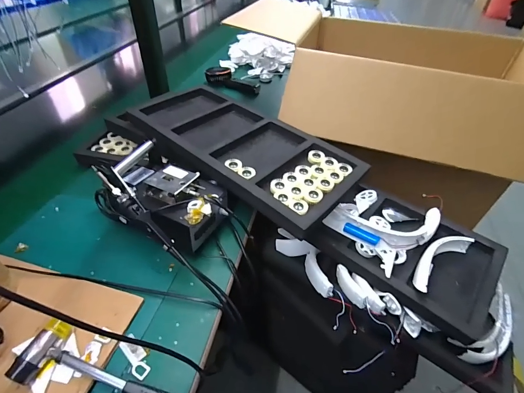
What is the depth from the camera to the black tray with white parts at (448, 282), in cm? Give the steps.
Edges: (316, 224), (482, 337)
Actual size across the view ≈ 39.2 cm
Apparent size = √((482 − 316)² + (337 − 224)²) = 201 px
Focal length ≈ 290 px
Distance from the camera = focal length × actual size / apparent size = 290 × 39.2 / 201 = 56.6 cm
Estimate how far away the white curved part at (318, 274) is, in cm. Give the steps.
Edges: (306, 254), (329, 297)
Actual size across the view ≈ 9.3 cm
Apparent size = √((329 − 306)² + (297 − 254)²) = 49 px
Distance from the camera = focal length × actual size / apparent size = 290 × 9.3 / 49 = 55.0 cm
